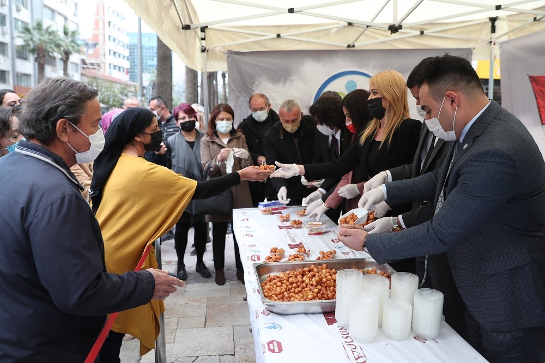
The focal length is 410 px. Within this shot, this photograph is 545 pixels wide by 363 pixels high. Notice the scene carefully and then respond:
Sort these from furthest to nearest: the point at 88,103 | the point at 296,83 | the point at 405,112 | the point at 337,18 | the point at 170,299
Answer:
the point at 296,83 > the point at 337,18 > the point at 170,299 > the point at 405,112 > the point at 88,103

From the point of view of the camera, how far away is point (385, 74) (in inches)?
119

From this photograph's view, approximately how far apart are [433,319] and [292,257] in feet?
3.60

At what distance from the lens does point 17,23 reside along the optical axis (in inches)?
1467

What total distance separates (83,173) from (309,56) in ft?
13.4

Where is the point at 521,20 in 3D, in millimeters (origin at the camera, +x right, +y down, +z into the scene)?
(3475, -2237, 5754)

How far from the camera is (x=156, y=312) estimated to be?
250 centimetres

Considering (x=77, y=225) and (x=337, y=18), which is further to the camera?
(x=337, y=18)

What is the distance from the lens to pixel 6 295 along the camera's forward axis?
141 centimetres

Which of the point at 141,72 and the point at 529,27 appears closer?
the point at 529,27

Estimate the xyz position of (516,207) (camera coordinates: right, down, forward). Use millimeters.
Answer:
(929, 101, 1573)

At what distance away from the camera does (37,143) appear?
1530 mm

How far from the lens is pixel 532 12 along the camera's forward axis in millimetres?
4926

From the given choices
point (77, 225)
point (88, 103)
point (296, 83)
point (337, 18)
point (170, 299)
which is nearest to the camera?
point (77, 225)

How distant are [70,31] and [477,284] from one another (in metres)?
45.1

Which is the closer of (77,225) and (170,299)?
(77,225)

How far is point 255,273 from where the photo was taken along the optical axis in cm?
210

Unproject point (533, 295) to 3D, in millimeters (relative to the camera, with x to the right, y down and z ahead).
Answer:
(985, 431, 1560)

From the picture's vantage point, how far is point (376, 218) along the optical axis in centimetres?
325

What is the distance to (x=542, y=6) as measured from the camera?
203 inches

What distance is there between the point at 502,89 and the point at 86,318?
20.1ft

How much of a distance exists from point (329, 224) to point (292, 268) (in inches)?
52.5

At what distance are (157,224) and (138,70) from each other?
18111 mm
